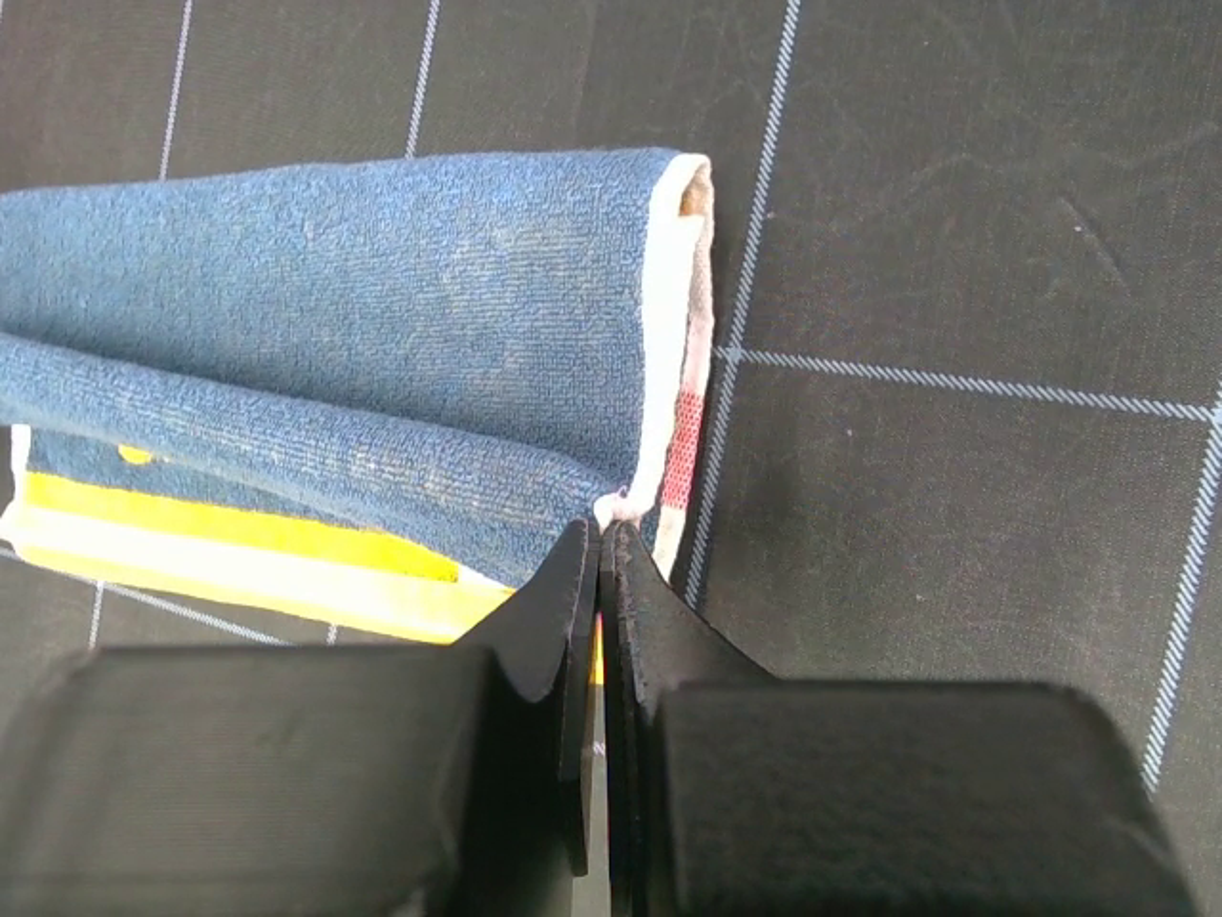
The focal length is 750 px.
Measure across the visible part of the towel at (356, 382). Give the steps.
Real size: about 13.9 cm
Endpoints: (356, 165), (356, 625)
Apparent size = 625 - 165 = 460 px
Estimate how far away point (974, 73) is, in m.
0.172
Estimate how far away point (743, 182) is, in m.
0.191
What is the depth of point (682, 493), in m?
0.186
